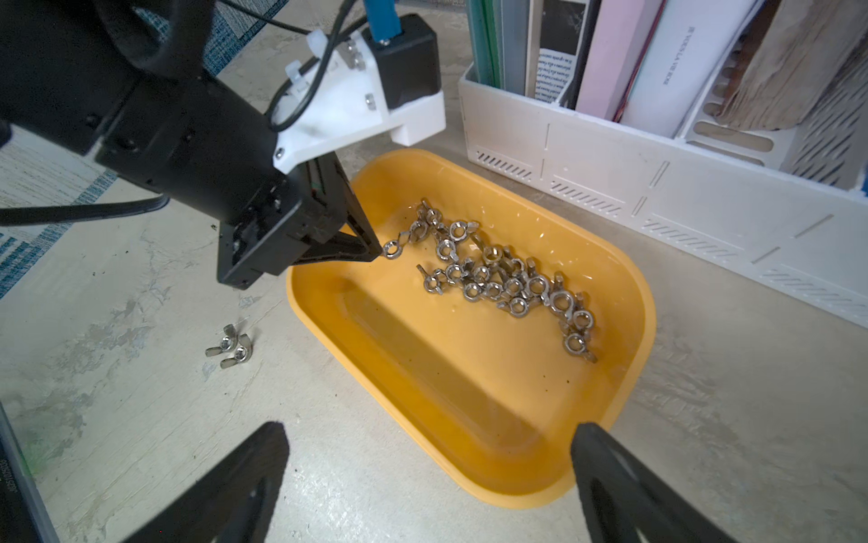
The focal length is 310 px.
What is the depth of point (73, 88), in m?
0.106
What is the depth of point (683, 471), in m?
0.199
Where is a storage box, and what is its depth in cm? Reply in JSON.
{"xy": [648, 319], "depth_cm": 17.6}
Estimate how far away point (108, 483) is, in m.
0.287
